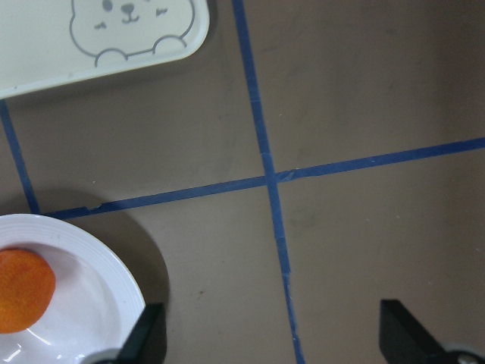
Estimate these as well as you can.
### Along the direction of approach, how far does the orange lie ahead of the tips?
16.3cm

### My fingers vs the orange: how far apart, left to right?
21.5cm to the left

